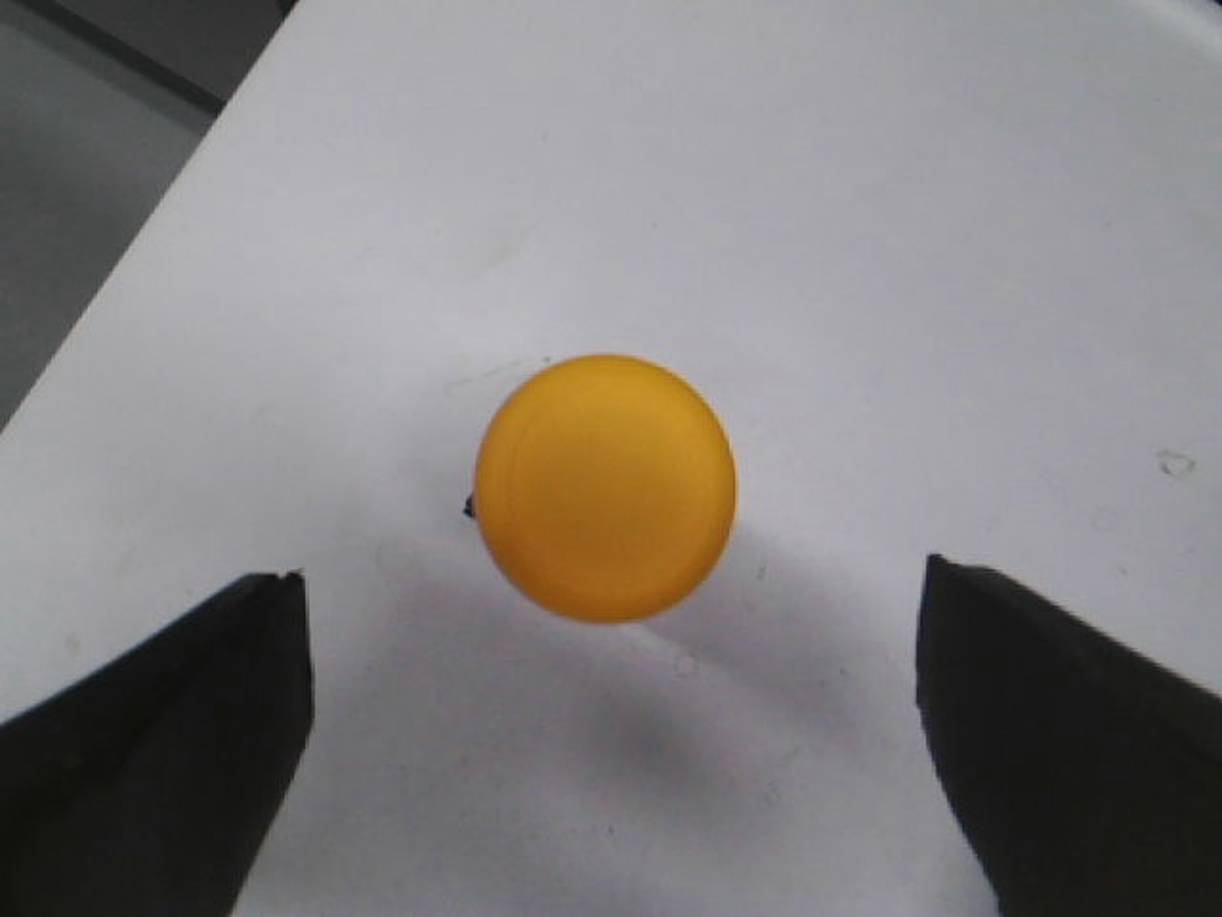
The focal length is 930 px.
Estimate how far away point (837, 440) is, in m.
0.22
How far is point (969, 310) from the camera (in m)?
0.23
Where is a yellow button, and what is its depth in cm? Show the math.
Position in the image: (606, 488)
Opposite edges: (603, 356), (603, 623)
Size in pixels = 623 - 356 = 267 px
Physical size ≈ 3.9 cm
Depth = focal length * physical size / size in pixels = 930 * 3.9 / 267 = 13.6 cm
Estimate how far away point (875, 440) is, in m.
0.22
